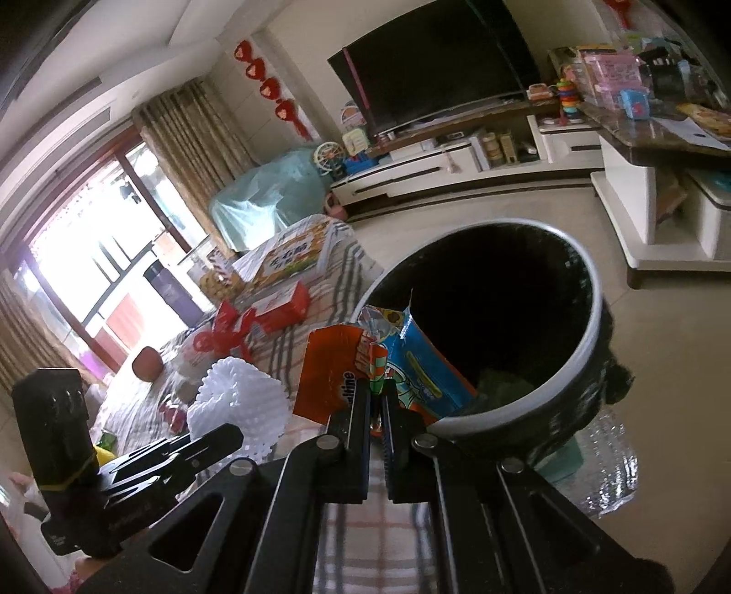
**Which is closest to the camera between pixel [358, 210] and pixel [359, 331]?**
pixel [359, 331]

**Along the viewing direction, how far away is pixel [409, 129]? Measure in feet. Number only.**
5.0

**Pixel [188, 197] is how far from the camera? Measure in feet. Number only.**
6.6

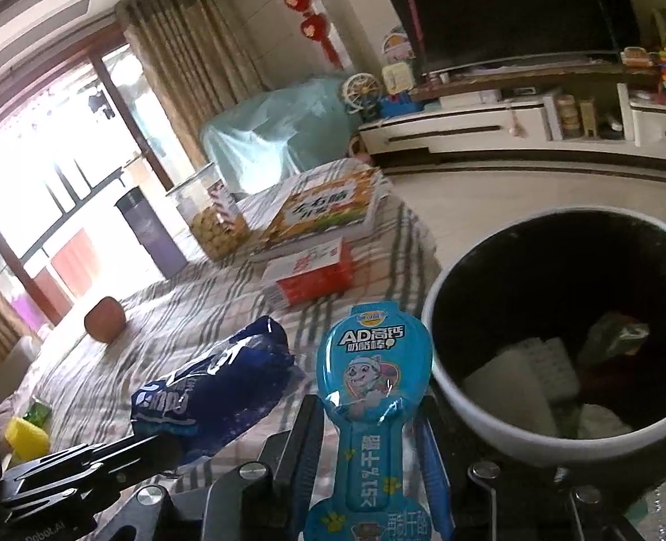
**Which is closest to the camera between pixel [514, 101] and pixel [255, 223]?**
pixel [255, 223]

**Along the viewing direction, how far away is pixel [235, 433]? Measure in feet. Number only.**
0.5

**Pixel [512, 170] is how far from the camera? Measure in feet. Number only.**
4.9

